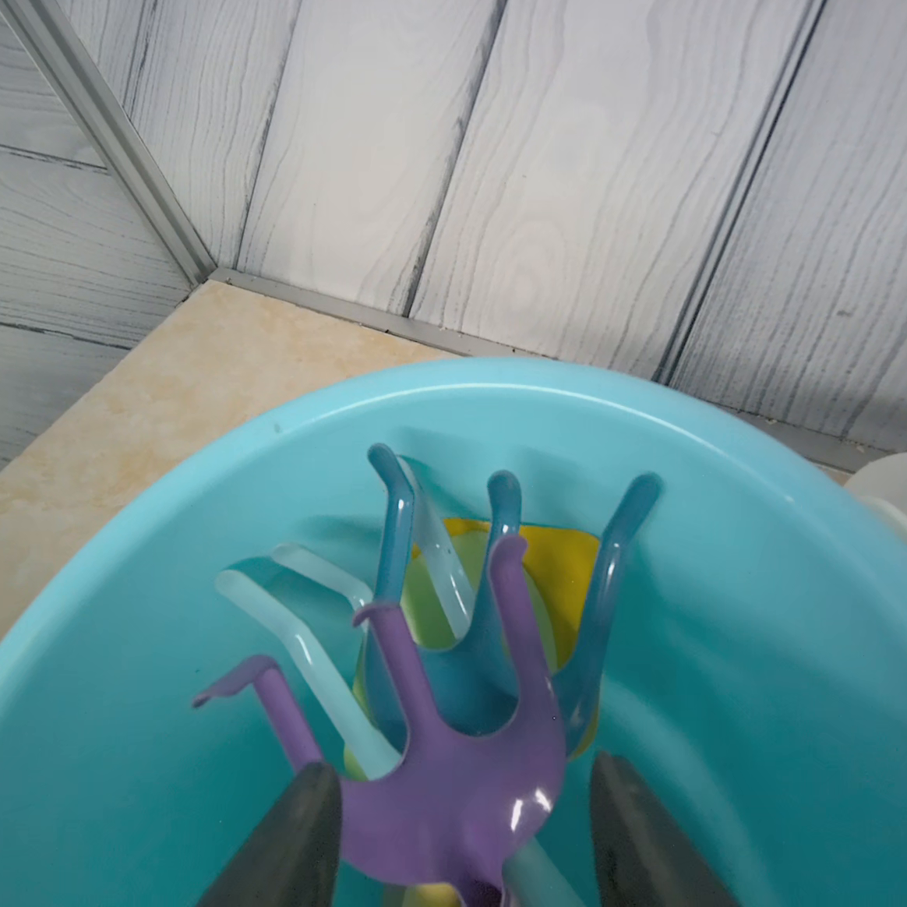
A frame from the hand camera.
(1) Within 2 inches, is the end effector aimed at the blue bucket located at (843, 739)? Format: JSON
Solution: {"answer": false}
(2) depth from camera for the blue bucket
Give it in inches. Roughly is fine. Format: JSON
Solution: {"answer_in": 4}
